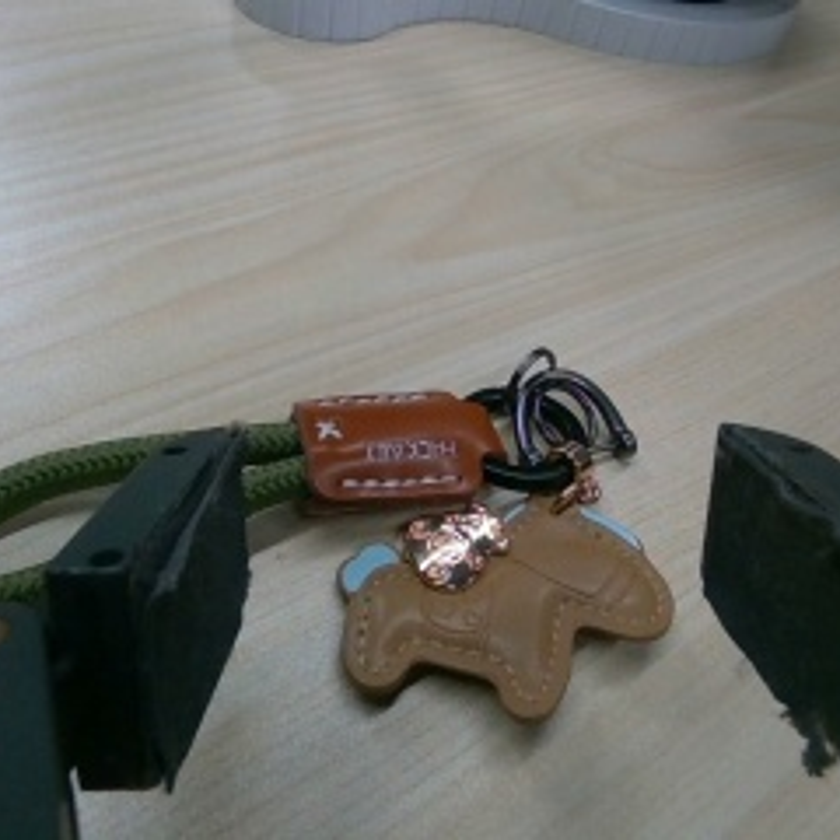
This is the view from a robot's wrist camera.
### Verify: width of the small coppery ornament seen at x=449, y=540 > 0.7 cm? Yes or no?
Yes.

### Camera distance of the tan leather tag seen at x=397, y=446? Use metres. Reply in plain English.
Relative to the camera, the tan leather tag seen at x=397, y=446 sits at a depth of 0.138 m.

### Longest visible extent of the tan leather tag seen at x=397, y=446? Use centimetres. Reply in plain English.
The length of the tan leather tag seen at x=397, y=446 is about 3.7 cm.

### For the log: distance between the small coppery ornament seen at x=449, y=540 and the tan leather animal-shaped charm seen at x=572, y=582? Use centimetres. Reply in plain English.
Between the small coppery ornament seen at x=449, y=540 and the tan leather animal-shaped charm seen at x=572, y=582, the distance is 2.3 cm.

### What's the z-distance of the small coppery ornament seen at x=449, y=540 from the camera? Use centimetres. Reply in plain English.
In camera coordinates, the small coppery ornament seen at x=449, y=540 has a depth of 13.5 cm.

